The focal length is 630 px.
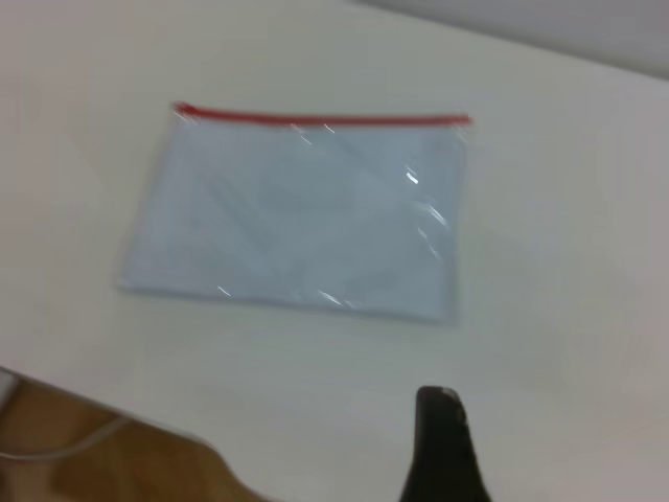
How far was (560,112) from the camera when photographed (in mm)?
699

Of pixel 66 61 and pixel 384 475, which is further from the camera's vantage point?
pixel 66 61

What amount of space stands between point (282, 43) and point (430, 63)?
175mm

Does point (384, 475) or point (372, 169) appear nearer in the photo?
point (384, 475)

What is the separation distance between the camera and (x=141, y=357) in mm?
562

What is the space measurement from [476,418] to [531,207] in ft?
0.742

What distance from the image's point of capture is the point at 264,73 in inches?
28.80

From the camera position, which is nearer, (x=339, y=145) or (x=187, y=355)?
(x=187, y=355)

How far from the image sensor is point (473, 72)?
732 millimetres

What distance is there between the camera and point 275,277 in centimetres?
60.1

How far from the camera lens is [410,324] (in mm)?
577

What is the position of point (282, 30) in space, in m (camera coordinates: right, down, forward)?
(-0.055, -0.270, 0.766)

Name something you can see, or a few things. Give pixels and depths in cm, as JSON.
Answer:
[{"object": "bag", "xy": [303, 213], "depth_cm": 63.6}]

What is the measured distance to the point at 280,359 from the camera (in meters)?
0.561

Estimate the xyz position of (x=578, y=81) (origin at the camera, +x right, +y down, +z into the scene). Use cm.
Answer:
(28.1, -19.8, 72.3)

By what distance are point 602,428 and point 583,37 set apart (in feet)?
1.503

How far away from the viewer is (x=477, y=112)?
70.1cm

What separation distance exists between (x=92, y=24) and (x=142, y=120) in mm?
167
